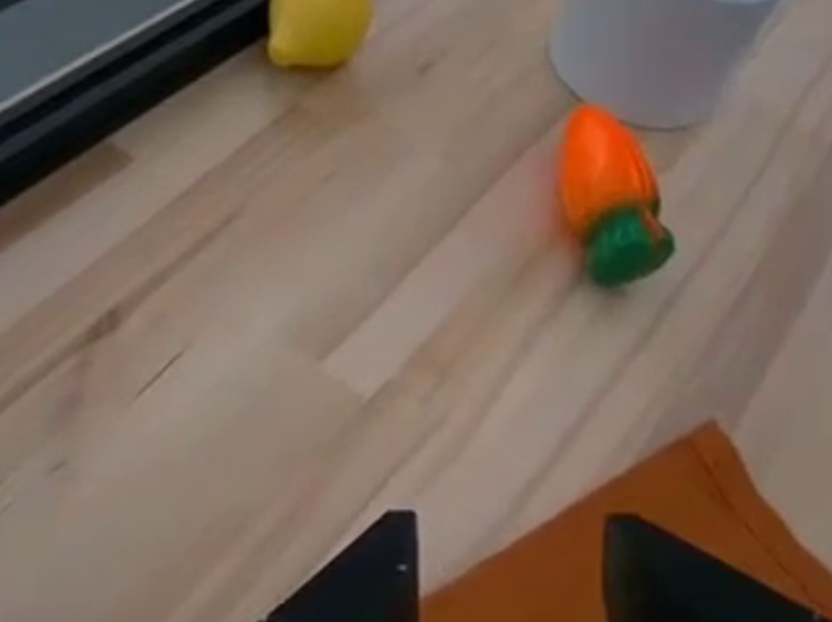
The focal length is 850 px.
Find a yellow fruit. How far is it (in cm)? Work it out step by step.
Location: (317, 1)
Edges: (270, 11), (370, 11)
Apparent size = 370 - 270 = 100 px
True size ≈ 4.4 cm
Depth = focal length × true size / apparent size = 850 × 4.4 / 100 = 37.4 cm
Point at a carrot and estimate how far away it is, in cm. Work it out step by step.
Location: (608, 186)
Edges: (566, 208), (652, 176)
Apparent size = √((652 - 566)² + (208 - 176)²) = 92 px
True size ≈ 3.7 cm
Depth = focal length × true size / apparent size = 850 × 3.7 / 92 = 34.2 cm
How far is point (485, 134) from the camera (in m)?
0.396
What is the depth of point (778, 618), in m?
0.075
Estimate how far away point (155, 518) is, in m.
0.273
